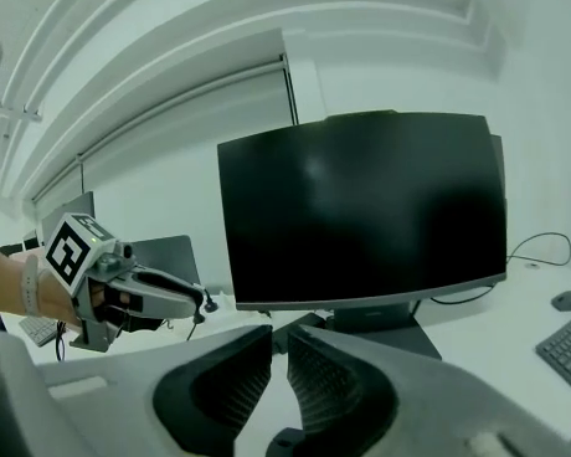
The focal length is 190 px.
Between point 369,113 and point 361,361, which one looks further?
point 369,113

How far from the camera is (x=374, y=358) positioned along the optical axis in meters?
0.063

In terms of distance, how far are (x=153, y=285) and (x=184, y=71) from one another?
103.0cm

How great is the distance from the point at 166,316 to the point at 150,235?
106.5cm

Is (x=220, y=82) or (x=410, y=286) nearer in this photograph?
(x=410, y=286)

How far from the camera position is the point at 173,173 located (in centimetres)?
91.9

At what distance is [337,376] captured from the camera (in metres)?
0.063

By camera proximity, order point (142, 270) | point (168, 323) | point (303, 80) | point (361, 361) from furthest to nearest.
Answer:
point (303, 80)
point (168, 323)
point (142, 270)
point (361, 361)

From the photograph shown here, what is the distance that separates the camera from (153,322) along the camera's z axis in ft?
0.647

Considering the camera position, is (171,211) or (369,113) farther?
(171,211)

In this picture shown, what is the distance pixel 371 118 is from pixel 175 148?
1.012 metres

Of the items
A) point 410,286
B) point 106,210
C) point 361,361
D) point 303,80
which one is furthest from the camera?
point 106,210

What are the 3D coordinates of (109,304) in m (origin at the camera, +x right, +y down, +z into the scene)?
(-0.196, 0.085, 0.152)

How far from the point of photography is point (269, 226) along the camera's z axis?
316mm

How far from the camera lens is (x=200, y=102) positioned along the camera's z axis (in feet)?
2.817

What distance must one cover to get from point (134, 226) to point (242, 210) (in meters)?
1.107

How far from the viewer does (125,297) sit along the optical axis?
151mm

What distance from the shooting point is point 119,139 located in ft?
3.131

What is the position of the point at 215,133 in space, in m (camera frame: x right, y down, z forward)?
(-0.357, -0.490, 0.868)

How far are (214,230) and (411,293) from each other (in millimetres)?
875

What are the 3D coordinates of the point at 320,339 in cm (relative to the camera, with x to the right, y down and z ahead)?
(1.8, 5.5, 8.4)

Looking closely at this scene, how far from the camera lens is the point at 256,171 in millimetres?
318

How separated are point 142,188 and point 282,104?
93.7 cm
